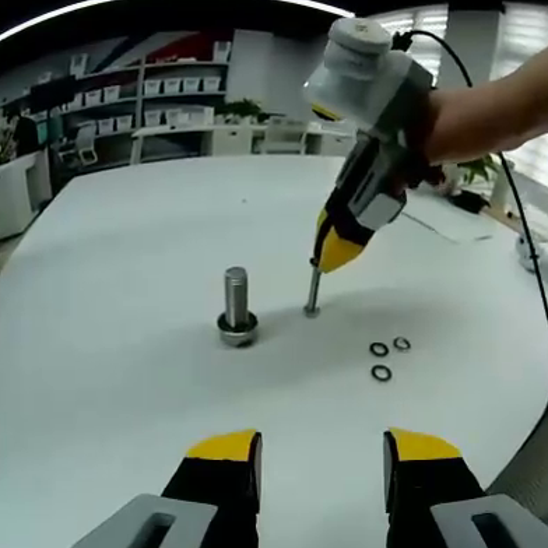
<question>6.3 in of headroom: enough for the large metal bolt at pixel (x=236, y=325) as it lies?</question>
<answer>yes</answer>
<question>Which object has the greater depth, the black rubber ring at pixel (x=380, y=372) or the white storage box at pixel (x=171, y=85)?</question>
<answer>the white storage box</answer>
